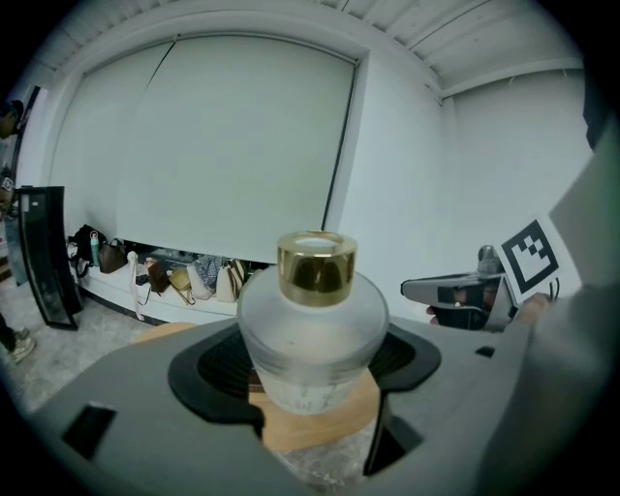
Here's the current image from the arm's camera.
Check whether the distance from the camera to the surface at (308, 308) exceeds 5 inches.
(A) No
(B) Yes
(A)

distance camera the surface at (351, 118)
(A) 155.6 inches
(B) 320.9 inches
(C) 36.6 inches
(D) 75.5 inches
(C)

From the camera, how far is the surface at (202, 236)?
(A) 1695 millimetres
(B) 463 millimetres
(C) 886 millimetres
(C)

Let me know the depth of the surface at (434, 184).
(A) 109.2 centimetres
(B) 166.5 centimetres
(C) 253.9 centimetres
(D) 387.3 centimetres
(A)

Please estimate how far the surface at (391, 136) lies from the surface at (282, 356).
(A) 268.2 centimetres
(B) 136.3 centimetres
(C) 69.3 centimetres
(B)

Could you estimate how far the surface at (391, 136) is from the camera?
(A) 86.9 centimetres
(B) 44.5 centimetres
(A)

